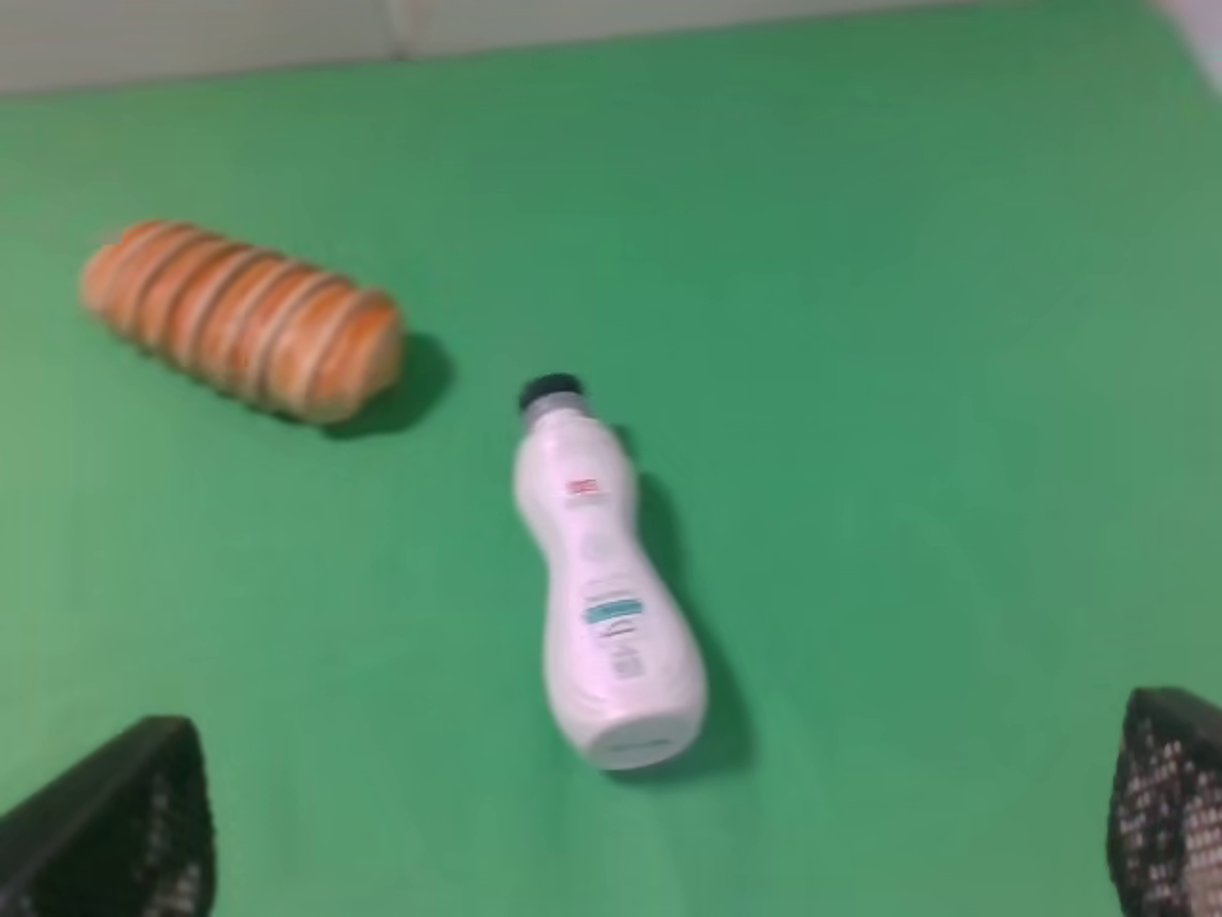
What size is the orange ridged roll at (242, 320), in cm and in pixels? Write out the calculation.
True size ≈ 13.8 cm
Endpoints: (88, 265), (397, 376)
Apparent size = √((397 − 88)² + (376 − 265)²) = 328 px
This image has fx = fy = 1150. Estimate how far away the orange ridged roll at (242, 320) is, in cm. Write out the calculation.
Distance from the camera = focal length × true size / apparent size = 1150 × 13.8 / 328 = 48.4 cm
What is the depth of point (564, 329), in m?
0.490
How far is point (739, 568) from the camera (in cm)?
40.7
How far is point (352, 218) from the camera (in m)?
0.547
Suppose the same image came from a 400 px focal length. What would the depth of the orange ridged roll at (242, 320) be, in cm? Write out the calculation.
Distance from the camera = focal length × true size / apparent size = 400 × 13.8 / 328 = 16.8 cm
